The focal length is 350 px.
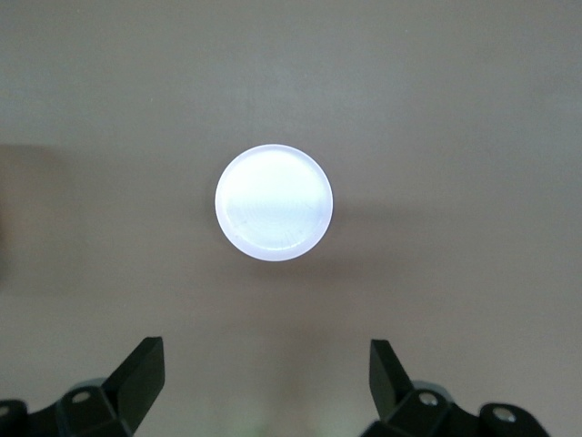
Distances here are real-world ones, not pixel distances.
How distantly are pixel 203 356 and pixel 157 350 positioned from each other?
532 mm

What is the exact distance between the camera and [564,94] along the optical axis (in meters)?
0.53

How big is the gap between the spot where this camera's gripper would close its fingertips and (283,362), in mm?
504

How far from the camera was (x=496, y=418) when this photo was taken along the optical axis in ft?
0.31

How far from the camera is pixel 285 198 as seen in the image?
1.858 ft

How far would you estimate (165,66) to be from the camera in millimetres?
532

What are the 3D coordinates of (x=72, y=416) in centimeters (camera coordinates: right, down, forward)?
(-6.2, 5.5, 9.8)

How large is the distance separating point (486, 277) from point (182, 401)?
0.59m

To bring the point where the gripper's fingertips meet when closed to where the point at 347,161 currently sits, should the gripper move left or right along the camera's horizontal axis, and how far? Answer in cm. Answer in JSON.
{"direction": "right", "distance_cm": 9.7}

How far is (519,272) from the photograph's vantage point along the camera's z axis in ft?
1.92

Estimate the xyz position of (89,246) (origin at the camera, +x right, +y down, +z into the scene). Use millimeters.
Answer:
(-345, 44, 591)

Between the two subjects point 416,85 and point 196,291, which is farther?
point 196,291

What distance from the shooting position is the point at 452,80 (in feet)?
1.73

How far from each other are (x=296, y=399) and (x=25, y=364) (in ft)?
1.65

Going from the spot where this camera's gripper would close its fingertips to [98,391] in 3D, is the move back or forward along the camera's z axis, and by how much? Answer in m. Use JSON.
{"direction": "back", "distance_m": 0.046}

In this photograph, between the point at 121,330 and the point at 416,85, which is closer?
the point at 416,85

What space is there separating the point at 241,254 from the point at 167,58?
325 mm

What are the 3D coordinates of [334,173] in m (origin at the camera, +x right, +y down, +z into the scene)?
(0.065, -0.074, 0.559)

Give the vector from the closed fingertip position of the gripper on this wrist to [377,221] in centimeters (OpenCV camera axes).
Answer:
(14.9, -5.7, 41.0)

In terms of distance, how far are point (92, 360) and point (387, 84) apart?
696 millimetres

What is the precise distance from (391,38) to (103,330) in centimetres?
68.1

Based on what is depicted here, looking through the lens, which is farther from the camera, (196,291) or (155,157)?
(196,291)

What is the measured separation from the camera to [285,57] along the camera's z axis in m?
0.53

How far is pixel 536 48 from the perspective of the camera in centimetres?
51.7

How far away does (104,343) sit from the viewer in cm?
62.8
